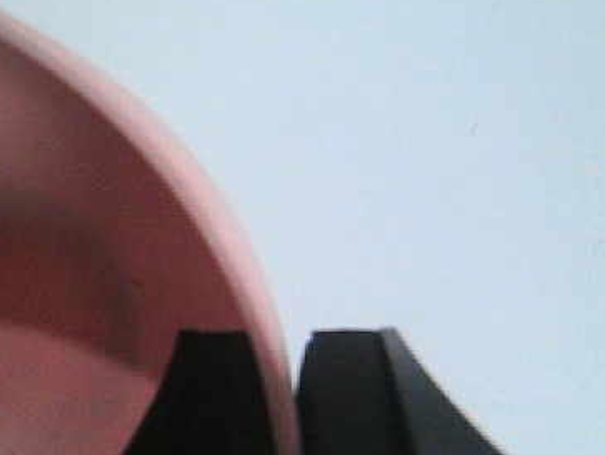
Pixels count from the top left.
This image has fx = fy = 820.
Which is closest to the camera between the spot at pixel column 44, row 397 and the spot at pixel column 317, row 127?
The spot at pixel column 44, row 397.
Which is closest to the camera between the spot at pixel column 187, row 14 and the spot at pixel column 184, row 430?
The spot at pixel column 184, row 430.
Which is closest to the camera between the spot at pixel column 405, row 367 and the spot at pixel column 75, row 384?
The spot at pixel column 405, row 367.
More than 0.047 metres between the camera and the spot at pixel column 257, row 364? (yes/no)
Yes.
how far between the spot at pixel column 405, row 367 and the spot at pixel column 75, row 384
0.088 metres.
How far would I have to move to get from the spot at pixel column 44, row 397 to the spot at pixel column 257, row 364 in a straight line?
0.080 metres.
